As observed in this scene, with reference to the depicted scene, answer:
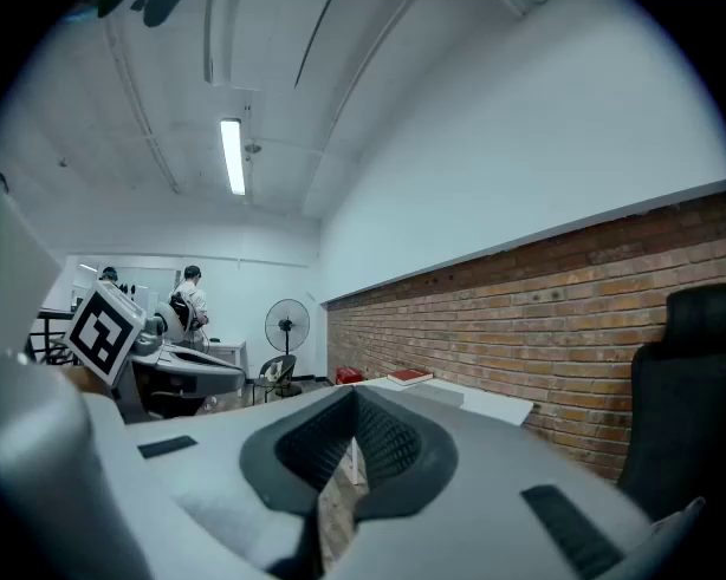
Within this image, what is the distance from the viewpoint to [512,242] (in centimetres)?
58.3

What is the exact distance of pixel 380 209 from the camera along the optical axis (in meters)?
1.440

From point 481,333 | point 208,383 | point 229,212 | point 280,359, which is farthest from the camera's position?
point 229,212

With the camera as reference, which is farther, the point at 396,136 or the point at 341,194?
the point at 341,194

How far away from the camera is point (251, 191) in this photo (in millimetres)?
2485

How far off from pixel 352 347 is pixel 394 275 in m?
1.165

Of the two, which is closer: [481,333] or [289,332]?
[481,333]

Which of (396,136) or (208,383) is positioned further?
(396,136)

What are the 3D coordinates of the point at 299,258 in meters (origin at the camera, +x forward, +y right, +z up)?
(3.117, -1.151, 0.584)

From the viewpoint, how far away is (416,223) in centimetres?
104.3

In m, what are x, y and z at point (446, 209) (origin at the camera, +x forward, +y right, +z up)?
(0.841, 0.436, 0.419)

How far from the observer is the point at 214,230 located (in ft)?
8.011

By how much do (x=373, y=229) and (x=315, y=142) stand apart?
4.553 feet

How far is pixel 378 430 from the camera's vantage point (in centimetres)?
8.2

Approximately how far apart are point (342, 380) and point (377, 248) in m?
1.373

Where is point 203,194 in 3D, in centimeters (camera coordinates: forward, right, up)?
(237.7, -290.5, 177.2)

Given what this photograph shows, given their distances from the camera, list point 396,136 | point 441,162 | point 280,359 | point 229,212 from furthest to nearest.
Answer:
point 229,212
point 280,359
point 396,136
point 441,162

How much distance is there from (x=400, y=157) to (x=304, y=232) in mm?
2492

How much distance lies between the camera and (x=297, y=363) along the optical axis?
2782 millimetres

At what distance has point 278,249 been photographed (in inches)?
116.57

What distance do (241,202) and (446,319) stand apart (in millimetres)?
3677

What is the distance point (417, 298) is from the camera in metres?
1.208

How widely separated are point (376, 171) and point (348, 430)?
1.880 m
